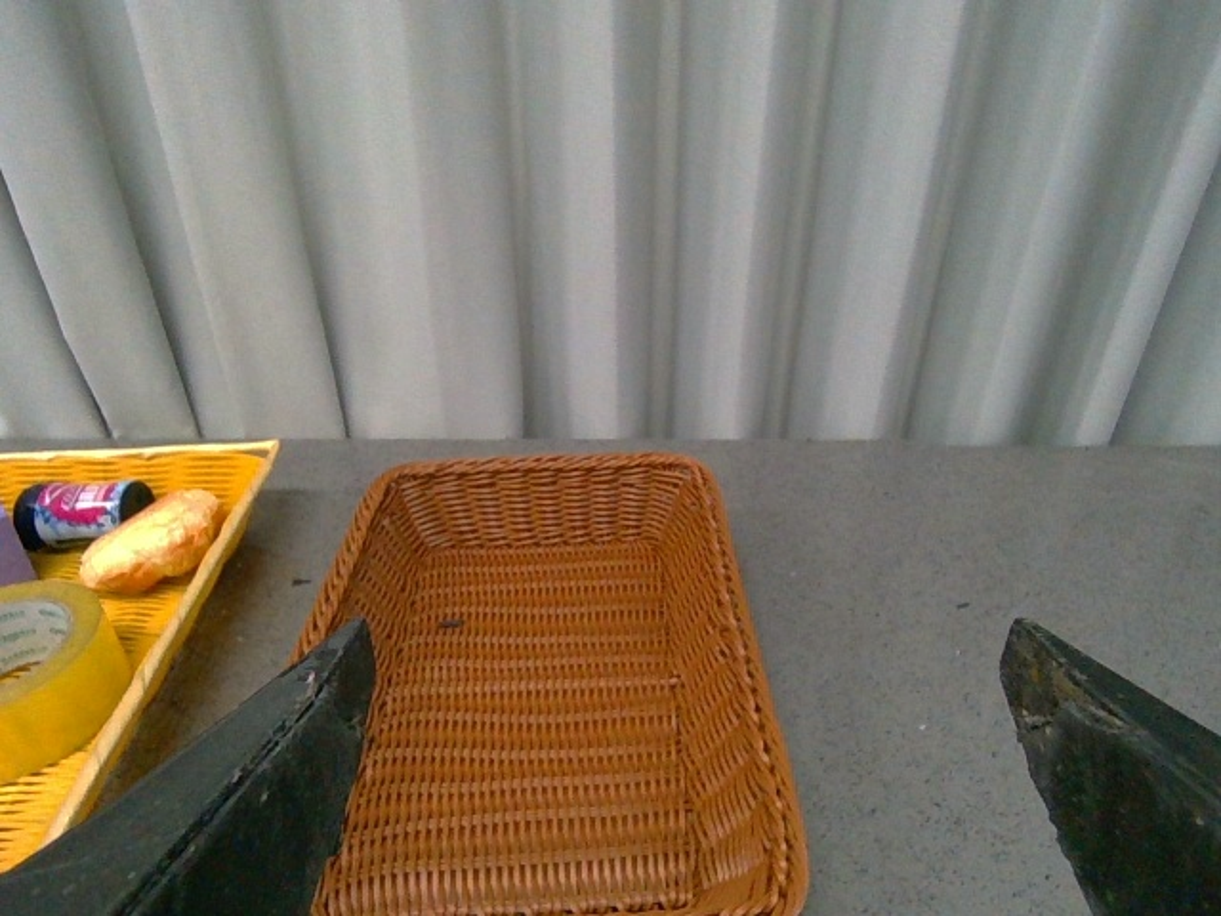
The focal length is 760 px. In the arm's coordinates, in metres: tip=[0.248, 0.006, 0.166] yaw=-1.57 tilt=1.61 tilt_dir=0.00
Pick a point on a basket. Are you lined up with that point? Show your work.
Basket: pixel (745, 630)
Spot straight below the gripper: below the image
Gap right in the image ≈ 0.057 m
Gap up in the image ≈ 0.237 m
Image right, in the arm's axes = (cos(yaw), sin(yaw)) = (cos(-1.57), sin(-1.57)) = (0.001, -1.000)
Image up, in the arm's axes = (-sin(yaw), cos(yaw)) = (1.000, 0.001)
Move = gap right × image right + gap up × image up = 0.057 × (0.001, -1.000) + 0.237 × (1.000, 0.001) = (0.237, -0.057) m
New position = tip + move = (0.248, 0.006) + (0.237, -0.057) = (0.485, -0.051) m
Distance to move = √(0.237² + (-0.057)²) = 0.244 m
Lined up (within 0.02 m)? 0.244 ≥ 0.02, so no
